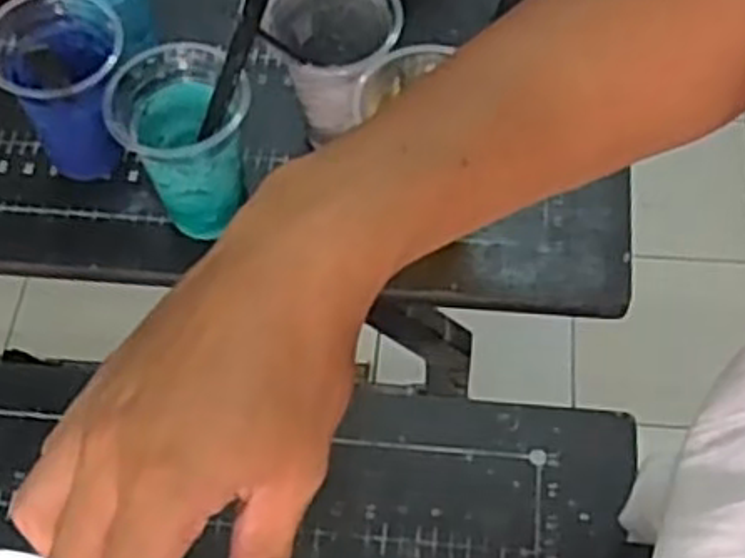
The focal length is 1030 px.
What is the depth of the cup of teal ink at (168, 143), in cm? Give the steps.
Edges: (187, 42), (187, 238)
True span ≈ 13.0 cm
Span in pixels = 238 − 42 = 196 px
Depth = focal length × true span / span in pixels = 1030 × 13.0 / 196 = 68.3 cm
